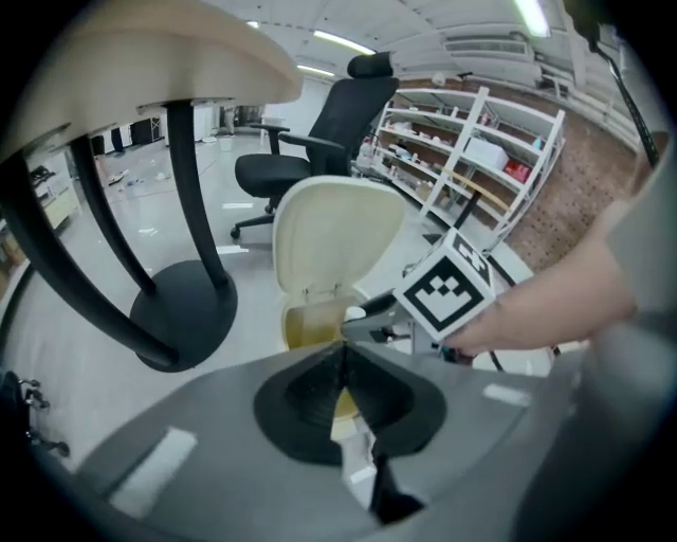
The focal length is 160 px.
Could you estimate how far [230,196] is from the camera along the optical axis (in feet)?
4.00

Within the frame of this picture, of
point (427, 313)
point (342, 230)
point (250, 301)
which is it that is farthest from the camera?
point (250, 301)

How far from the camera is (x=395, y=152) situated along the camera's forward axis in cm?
261.3

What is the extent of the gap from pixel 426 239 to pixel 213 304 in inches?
70.28

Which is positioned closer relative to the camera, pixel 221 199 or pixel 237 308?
pixel 237 308

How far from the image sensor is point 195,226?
0.41m

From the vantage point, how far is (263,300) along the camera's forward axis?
66.5 cm

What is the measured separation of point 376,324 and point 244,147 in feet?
14.68

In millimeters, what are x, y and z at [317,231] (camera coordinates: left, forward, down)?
(30, 212, -47)

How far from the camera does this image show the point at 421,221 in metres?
1.86

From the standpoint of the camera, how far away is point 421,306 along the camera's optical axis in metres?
0.13

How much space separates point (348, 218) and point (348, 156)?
63.2cm

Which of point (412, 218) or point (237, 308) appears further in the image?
point (412, 218)

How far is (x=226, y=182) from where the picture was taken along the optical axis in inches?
55.71

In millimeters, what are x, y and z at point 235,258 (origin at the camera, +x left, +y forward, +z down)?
(569, 776, -38)

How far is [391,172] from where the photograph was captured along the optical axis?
8.806 feet

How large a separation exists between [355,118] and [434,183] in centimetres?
246.5

